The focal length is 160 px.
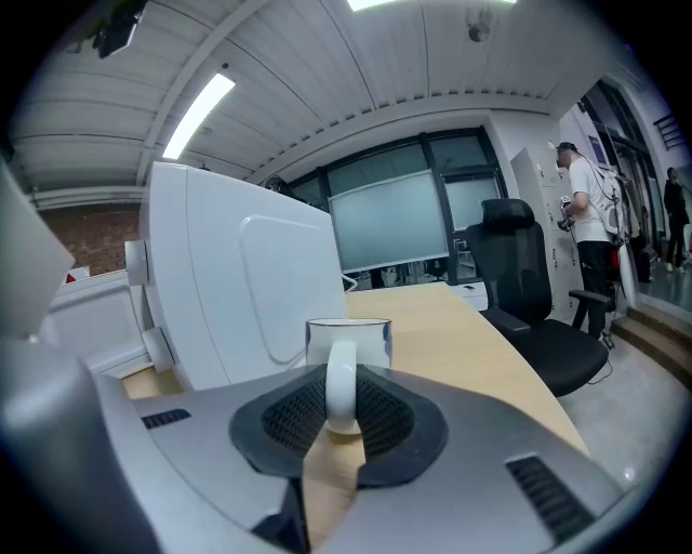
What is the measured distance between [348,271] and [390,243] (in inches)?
31.30

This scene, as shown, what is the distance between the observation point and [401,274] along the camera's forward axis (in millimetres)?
2430

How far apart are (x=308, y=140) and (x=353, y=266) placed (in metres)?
2.120

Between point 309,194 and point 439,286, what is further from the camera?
point 309,194

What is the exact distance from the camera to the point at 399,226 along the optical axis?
2.256 m

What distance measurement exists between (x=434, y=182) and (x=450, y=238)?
826 mm

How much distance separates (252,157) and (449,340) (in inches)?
127.12

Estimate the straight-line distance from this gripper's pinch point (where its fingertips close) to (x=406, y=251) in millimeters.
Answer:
2426

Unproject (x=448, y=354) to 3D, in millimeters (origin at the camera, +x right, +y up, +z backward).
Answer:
(152, -102, -204)

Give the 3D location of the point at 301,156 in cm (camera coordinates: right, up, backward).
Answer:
(-64.3, 195.5, -213.3)

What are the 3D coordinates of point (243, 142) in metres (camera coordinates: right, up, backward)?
(-1.389, 1.981, -1.685)

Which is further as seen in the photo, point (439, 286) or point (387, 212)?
point (387, 212)

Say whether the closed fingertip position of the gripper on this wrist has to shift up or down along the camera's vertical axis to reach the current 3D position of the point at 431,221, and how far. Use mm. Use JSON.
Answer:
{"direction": "up", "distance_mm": 921}

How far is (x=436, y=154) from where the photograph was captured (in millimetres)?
1837

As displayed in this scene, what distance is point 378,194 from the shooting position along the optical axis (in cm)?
226.8

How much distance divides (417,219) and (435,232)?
0.996ft

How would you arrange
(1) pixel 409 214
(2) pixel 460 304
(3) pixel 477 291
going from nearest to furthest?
(2) pixel 460 304 < (3) pixel 477 291 < (1) pixel 409 214

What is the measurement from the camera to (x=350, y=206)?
8.081 feet

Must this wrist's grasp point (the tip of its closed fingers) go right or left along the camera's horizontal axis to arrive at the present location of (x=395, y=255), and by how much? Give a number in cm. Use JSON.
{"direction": "right", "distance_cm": 78.1}

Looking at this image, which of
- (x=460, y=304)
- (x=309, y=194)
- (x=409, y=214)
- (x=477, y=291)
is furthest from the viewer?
(x=309, y=194)

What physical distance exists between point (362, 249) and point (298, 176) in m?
1.759

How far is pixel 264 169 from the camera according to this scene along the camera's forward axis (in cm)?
239.5

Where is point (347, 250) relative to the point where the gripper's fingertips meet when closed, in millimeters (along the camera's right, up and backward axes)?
(81, 582, -2514)

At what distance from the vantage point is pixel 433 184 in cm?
194.8

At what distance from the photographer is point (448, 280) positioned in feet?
7.122

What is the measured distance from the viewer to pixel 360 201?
2393mm

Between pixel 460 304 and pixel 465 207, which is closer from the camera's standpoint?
pixel 460 304
